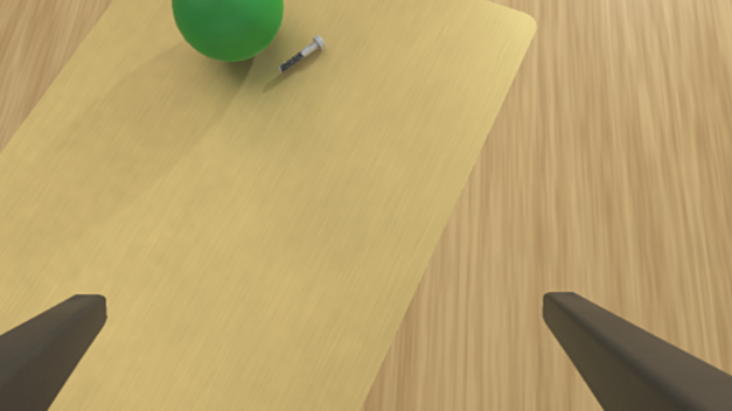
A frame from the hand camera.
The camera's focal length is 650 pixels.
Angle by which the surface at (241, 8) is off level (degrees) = 49
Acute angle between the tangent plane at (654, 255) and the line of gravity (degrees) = 90
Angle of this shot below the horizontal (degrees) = 70
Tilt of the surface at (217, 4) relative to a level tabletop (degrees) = 36
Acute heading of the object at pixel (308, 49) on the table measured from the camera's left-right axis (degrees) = 38
